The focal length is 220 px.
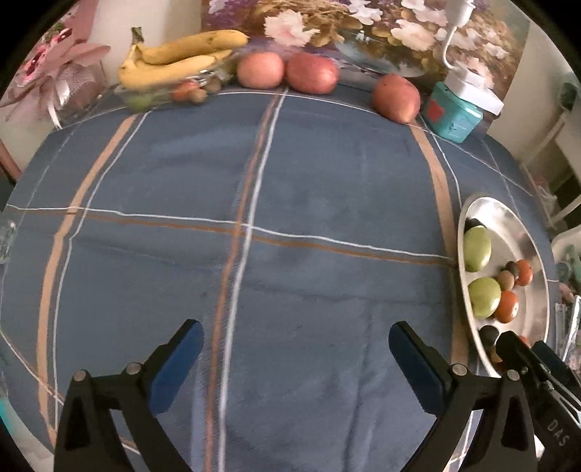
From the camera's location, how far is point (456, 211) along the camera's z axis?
0.21 meters

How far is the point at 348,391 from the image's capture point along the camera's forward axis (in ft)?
0.45

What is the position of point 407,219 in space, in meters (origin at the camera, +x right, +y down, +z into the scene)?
(0.111, -0.035, 0.197)

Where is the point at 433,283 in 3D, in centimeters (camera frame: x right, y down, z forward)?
(12.8, 2.6, 17.6)

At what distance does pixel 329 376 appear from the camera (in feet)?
0.47

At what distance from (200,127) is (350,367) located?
0.946 feet

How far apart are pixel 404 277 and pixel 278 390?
0.14 metres

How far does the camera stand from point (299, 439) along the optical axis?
12.1 cm

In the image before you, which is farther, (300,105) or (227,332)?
(300,105)

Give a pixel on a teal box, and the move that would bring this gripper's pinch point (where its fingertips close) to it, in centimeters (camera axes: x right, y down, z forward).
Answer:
(454, 120), offset (25.5, -24.9, 10.6)

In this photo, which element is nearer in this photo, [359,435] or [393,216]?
[359,435]

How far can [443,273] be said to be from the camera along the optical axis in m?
0.18

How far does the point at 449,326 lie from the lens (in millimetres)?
162

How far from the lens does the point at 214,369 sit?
135mm

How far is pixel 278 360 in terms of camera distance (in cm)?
14.3

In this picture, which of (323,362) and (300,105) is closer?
(323,362)

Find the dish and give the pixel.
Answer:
[508,225]

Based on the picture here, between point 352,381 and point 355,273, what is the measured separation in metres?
0.08

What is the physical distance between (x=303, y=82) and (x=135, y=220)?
27.8cm
